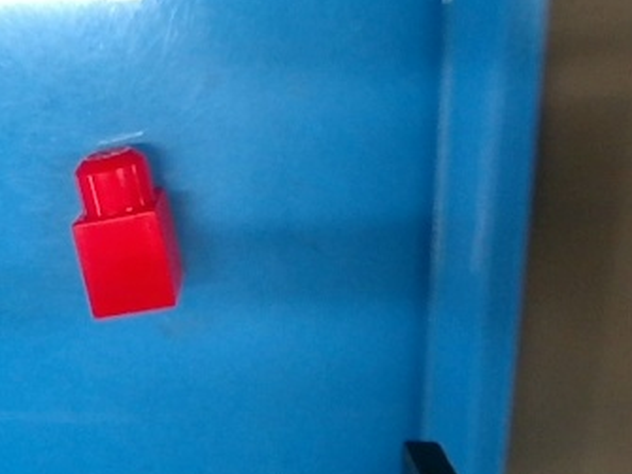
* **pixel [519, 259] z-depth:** 273mm.
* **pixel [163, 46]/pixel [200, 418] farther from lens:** Pixel [200, 418].
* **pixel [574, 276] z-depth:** 302mm.
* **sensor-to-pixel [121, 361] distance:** 294mm.
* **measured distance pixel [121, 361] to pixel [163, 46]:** 128mm.
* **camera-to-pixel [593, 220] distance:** 296mm.
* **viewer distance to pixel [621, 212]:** 296mm.
